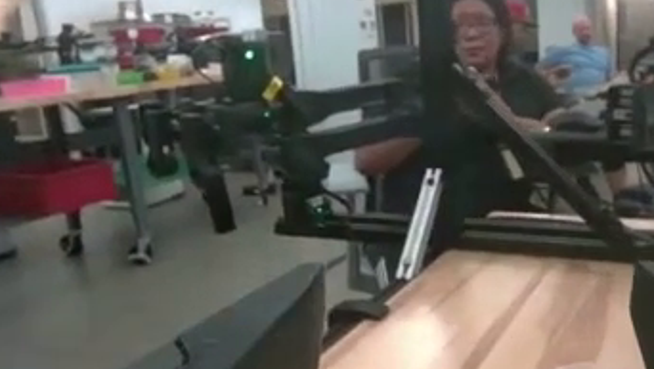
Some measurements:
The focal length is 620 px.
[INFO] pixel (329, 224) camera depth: 0.931 meters.
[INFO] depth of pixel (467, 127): 0.787 meters.
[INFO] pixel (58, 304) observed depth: 3.137 meters.
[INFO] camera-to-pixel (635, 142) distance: 0.527 meters.
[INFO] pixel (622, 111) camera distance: 0.541 meters.
